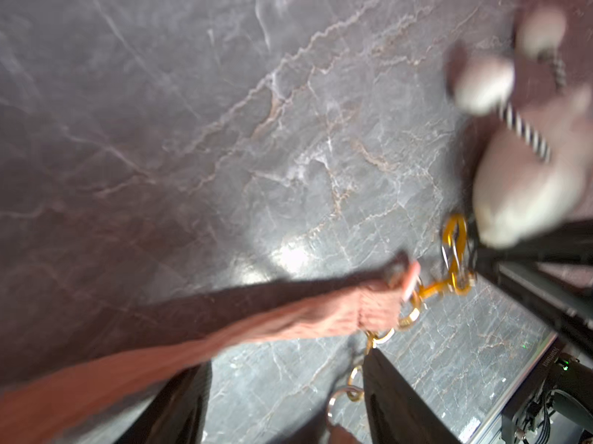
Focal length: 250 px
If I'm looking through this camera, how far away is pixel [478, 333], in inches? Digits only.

8.7

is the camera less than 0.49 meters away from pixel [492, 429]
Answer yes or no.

yes

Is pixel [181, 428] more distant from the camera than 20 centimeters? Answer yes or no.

no

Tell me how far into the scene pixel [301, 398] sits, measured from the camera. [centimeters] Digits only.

12.9

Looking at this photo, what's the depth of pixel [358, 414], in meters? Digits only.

0.157

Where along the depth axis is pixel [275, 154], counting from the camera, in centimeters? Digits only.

9.4

